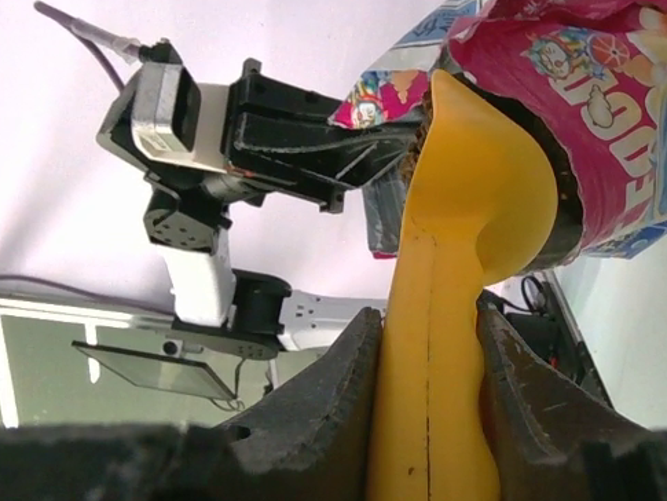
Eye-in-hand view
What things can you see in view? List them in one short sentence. I can see a yellow scoop, a pink and blue bag, a black and white robot arm, dark gripper fingers, some cables and a flat panel on a stand.
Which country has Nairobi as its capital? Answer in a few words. Kenya
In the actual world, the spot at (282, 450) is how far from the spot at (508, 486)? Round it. The distance is about 0.03 m.
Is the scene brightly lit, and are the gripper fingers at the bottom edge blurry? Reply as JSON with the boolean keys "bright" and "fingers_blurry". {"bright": true, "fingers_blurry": true}
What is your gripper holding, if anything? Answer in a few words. A yellow scoop
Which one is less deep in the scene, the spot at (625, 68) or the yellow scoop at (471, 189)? It's the yellow scoop at (471, 189).
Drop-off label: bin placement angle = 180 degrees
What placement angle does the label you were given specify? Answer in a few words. 180 degrees
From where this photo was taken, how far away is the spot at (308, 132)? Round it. Somewhere near 0.39 m.
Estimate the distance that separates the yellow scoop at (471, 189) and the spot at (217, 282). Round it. Roughly 0.51 m in a straight line.
